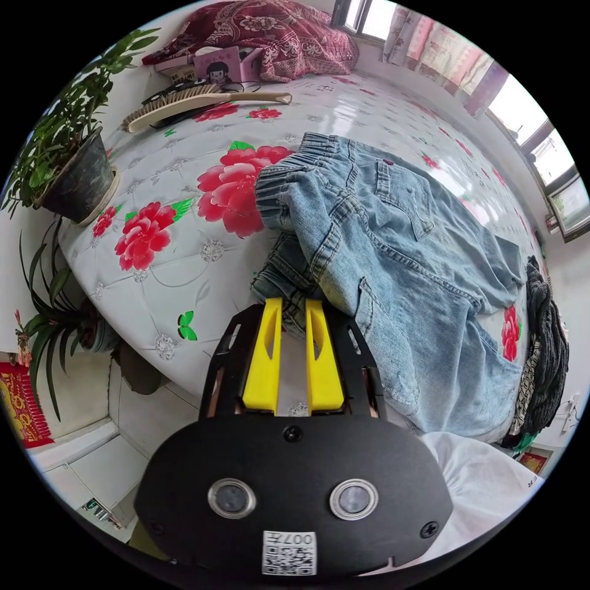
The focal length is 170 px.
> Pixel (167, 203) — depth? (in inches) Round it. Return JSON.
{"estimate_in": 8}
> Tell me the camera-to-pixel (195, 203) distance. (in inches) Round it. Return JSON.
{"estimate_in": 8}
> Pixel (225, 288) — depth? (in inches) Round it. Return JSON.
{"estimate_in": 8}
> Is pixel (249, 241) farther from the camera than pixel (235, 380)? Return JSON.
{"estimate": true}
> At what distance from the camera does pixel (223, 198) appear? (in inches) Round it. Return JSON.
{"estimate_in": 9}
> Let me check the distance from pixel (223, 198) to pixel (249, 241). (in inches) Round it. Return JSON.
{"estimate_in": 4}
